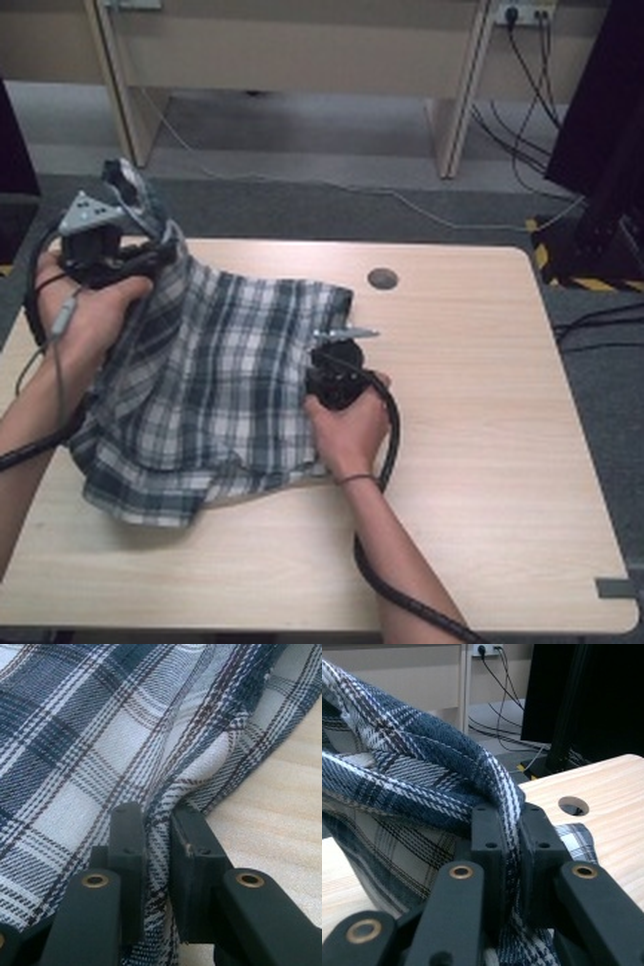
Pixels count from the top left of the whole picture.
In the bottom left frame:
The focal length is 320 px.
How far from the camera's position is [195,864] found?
67mm

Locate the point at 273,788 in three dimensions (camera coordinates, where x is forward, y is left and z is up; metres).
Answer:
(0.123, -0.040, 0.006)

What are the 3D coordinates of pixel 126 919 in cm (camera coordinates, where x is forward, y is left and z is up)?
(6.9, 0.8, -2.5)

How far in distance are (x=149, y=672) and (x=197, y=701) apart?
0.037 metres

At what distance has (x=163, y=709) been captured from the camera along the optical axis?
0.117 metres

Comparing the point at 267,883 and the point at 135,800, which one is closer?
the point at 267,883

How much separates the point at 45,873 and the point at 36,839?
0.010 m

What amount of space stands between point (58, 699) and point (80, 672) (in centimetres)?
1.5

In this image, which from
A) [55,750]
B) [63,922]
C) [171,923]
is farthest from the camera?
[55,750]

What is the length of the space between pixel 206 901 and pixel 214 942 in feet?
0.034

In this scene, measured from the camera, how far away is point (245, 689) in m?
0.101

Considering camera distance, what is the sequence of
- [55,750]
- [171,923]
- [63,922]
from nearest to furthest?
[63,922] → [171,923] → [55,750]

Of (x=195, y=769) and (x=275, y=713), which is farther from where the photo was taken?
(x=275, y=713)

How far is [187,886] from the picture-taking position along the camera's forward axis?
6.9cm

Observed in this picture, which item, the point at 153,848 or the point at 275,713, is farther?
the point at 275,713

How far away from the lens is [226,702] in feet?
0.317

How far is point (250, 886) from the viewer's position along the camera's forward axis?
6.4 centimetres

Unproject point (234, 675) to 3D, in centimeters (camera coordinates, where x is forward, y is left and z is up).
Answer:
(10.1, -2.2, 3.9)

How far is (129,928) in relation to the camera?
0.070m

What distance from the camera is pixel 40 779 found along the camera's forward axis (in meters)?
0.096

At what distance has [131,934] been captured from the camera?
0.071 meters

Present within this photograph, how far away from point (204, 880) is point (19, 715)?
3.21 inches

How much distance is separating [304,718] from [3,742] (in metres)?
0.111
